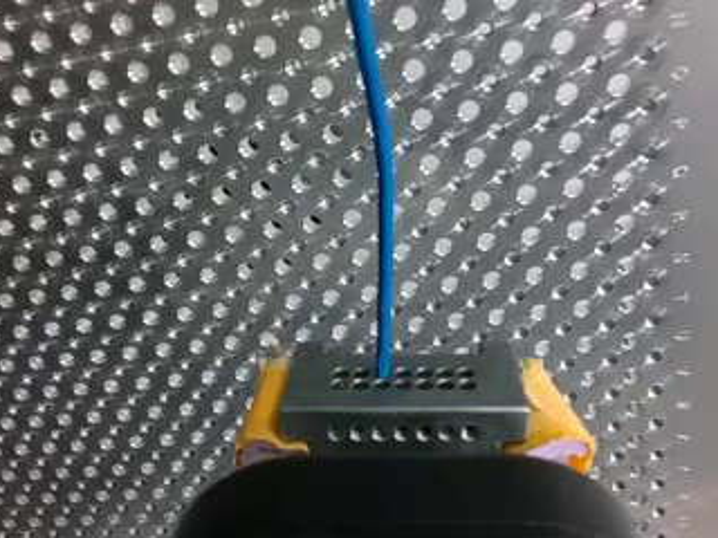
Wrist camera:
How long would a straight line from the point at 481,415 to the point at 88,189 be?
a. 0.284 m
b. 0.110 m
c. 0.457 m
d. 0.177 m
a
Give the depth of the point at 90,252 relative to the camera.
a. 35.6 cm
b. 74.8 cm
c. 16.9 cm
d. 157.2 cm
a
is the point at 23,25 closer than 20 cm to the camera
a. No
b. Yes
a
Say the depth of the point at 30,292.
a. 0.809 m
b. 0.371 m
b
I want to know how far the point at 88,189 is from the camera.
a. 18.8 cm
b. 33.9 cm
b
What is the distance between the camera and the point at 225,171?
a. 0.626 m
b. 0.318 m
b
